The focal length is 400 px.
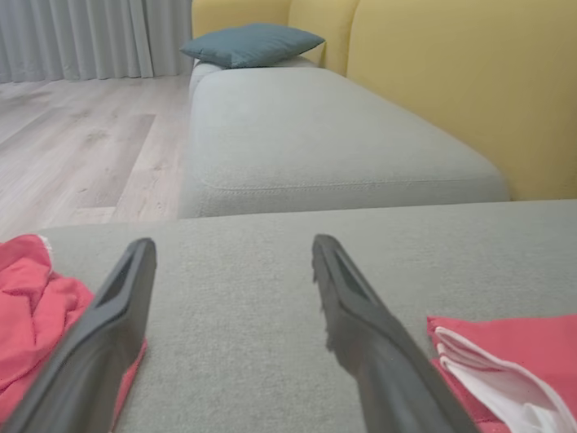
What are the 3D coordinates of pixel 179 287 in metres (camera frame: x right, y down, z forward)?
(-0.095, 0.062, 0.339)

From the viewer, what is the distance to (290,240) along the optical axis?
41.9 centimetres

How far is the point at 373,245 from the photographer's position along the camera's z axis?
0.41 m

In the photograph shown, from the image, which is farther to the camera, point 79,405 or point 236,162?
point 236,162

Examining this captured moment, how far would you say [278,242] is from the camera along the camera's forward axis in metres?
0.41

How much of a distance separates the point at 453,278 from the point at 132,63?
3707 mm

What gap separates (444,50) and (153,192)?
978mm

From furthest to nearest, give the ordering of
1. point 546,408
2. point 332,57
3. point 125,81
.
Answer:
point 125,81 > point 332,57 > point 546,408

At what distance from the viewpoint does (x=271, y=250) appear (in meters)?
0.40

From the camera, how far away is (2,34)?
121.56 inches

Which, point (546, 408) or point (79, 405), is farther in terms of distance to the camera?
point (546, 408)

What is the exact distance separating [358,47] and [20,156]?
1511 millimetres

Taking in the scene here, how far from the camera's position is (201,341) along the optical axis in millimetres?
285

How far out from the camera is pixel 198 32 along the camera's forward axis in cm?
267.1

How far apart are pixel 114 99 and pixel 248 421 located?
2875 mm

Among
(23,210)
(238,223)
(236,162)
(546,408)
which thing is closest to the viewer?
(546,408)

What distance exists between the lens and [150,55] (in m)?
3.42

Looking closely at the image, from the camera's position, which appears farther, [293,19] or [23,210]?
[293,19]

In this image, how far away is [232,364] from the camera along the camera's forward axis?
0.881 ft

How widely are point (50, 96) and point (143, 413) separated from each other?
3.18 meters

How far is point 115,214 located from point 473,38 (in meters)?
1.06

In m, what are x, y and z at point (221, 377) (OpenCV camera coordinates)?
(-0.044, 0.107, 0.259)

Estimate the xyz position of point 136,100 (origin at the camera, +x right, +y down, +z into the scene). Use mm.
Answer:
(-1047, -804, 2629)
